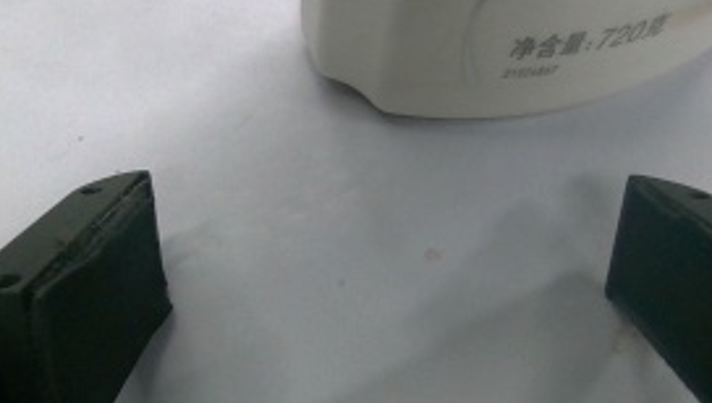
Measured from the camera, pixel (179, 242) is 10.8cm away.
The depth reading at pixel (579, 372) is 10.0cm.
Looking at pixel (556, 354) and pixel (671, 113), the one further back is pixel (671, 113).
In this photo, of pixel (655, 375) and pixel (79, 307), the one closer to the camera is pixel (79, 307).
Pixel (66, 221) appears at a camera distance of 7.5cm.
